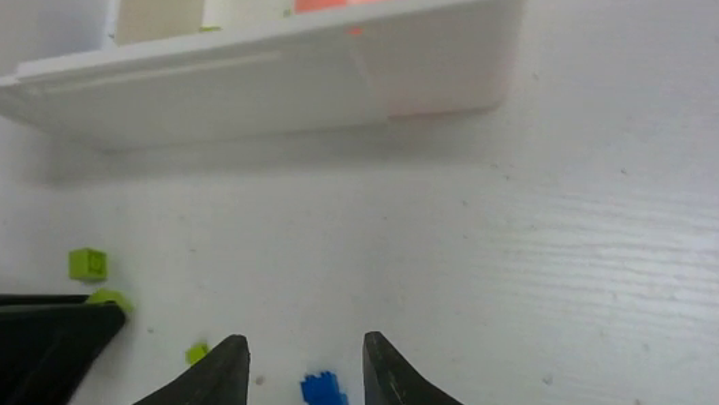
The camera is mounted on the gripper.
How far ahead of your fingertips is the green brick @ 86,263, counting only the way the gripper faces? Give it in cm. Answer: 11.2
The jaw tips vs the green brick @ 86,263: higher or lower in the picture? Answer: lower
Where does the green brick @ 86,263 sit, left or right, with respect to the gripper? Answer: left
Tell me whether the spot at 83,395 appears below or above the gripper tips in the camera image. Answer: below
